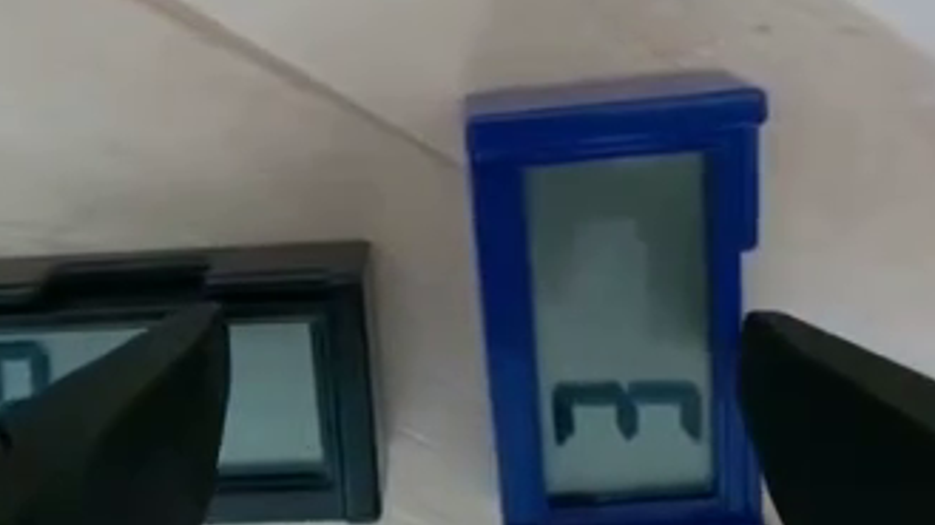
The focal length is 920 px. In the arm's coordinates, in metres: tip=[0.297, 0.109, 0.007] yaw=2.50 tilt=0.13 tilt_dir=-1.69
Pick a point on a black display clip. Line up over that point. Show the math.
Black display clip: pixel (274, 398)
Spot straight below the gripper: (489, 318)
Gap right in the image ~ -0.028 m
Gap up in the image ~ -0.012 m
Image right, in the arm's axes = (cos(yaw), sin(yaw)) = (cos(2.50), sin(2.50)) = (-0.801, 0.598)
Image up, in the arm's axes = (-sin(yaw), cos(yaw)) = (-0.598, -0.801)
Move = gap right * image right + gap up * image up = -0.028 * (-0.801, 0.598) + (-0.012) * (-0.598, -0.801) = (0.030, -0.007) m
Target = tip + move = (0.297, 0.109) + (0.030, -0.007) = (0.327, 0.102) m
Distance to move = sqrt(0.030**2 + (-0.007)**2) = 0.031 m
Already lined up (within 0.02 m)? 0.031 >= 0.02, so no
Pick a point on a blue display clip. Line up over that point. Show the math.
Blue display clip: pixel (620, 327)
Spot straight below the gripper: (489, 318)
Gap right in the image ~ 0.017 m
Gap up in the image ~ -0.002 m
Image right, in the arm's axes = (cos(yaw), sin(yaw)) = (cos(2.50), sin(2.50)) = (-0.801, 0.598)
Image up, in the arm's axes = (-sin(yaw), cos(yaw)) = (-0.598, -0.801)
Move = gap right * image right + gap up * image up = 0.017 * (-0.801, 0.598) + (-0.002) * (-0.598, -0.801) = (-0.012, 0.012) m
Target = tip + move = (0.297, 0.109) + (-0.012, 0.012) = (0.285, 0.121) m
Distance to move = sqrt((-0.012)**2 + 0.012**2) = 0.017 m
Already lined up (within 0.02 m)? 0.017 < 0.02, so yes
